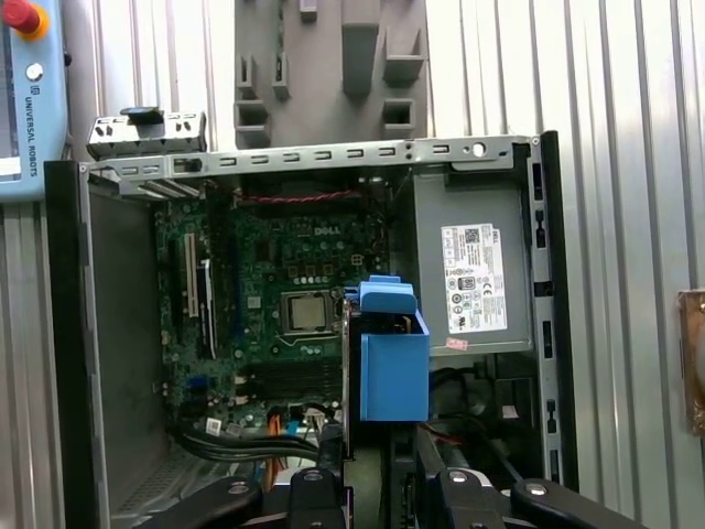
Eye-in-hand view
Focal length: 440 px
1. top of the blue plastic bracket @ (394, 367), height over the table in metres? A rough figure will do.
It reaches 0.35 metres.
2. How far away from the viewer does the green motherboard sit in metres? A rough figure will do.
Depth: 0.45 metres.
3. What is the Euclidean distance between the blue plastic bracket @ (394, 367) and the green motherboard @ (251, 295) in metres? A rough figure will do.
I get 0.35 metres.
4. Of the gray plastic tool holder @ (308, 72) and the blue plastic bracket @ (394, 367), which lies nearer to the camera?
The nearer one is the blue plastic bracket.
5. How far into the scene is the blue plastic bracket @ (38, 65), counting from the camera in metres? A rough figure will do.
Roughly 0.43 metres.
